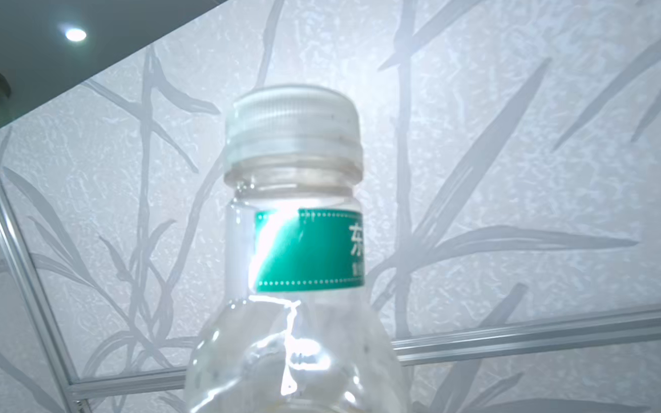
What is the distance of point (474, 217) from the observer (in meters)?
0.510

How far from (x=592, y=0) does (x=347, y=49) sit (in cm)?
28.2

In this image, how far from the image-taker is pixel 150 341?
0.653 metres

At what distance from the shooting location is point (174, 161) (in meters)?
0.589

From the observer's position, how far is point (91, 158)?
620mm

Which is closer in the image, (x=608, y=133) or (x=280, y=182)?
(x=280, y=182)

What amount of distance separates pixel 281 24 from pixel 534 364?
1.964ft

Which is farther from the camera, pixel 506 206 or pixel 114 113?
pixel 114 113

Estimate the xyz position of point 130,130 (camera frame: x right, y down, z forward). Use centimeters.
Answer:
(-36.2, -12.7, 59.6)

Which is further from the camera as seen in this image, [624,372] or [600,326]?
[624,372]

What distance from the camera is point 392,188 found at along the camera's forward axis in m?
0.527

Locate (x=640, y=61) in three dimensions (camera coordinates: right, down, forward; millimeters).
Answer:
(351, -152, 453)

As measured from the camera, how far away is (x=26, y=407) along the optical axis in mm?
614

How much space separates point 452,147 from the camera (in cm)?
50.4

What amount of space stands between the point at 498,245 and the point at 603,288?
0.138 m

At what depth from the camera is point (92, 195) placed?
63.0 cm

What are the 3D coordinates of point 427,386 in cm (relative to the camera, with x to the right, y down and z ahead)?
(15.7, 28.0, 55.6)

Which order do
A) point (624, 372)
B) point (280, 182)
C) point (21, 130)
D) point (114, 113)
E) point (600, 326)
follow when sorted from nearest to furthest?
point (280, 182)
point (600, 326)
point (624, 372)
point (114, 113)
point (21, 130)

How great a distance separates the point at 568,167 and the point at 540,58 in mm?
132

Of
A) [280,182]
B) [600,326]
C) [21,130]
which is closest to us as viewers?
[280,182]

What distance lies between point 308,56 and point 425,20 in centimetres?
16.1

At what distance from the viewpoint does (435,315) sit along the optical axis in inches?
21.20

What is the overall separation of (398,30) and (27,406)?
95.5cm
